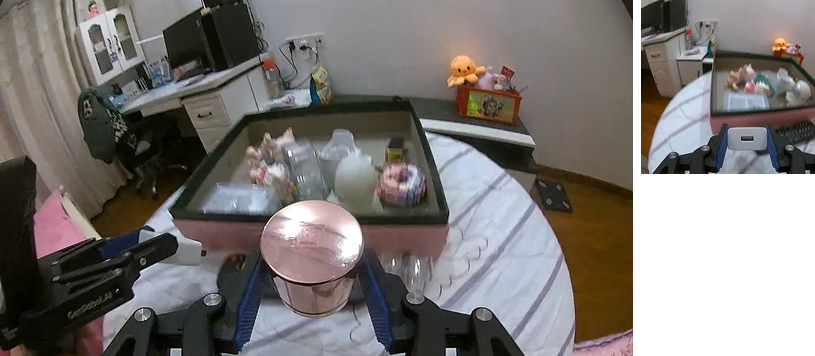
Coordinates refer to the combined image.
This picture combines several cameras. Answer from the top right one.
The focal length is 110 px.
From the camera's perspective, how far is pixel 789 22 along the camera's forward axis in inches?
40.85

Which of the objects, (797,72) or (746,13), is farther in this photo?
(746,13)

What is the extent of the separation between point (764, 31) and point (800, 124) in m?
1.26

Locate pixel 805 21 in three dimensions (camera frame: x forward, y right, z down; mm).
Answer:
(967, 899, -848)

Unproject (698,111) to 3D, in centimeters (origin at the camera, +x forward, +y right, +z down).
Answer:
(23.0, -6.3, 5.0)

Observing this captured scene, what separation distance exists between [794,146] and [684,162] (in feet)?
0.27

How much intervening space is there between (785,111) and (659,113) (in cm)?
128.1

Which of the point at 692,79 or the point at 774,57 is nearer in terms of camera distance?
the point at 774,57

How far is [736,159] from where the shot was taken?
0.499ft

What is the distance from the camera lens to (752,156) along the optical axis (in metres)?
0.15

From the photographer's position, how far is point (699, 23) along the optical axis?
1.20 m

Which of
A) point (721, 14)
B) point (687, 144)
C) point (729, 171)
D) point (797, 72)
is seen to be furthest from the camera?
point (721, 14)

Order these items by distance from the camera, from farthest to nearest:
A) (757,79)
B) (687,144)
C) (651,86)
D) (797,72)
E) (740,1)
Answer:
(651,86) > (740,1) > (797,72) > (757,79) > (687,144)

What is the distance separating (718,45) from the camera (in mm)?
1369

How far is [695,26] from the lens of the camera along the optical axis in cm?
122.9

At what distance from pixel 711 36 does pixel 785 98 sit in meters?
1.16

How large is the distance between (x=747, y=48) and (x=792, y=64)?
3.486ft

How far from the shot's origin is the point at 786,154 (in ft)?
0.20

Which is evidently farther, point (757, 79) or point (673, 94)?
point (673, 94)

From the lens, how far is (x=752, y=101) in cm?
21.1

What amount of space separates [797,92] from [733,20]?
1.24 m

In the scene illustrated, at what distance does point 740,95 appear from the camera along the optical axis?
0.727ft

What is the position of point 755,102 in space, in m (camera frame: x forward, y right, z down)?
(0.208, 0.052, 0.030)
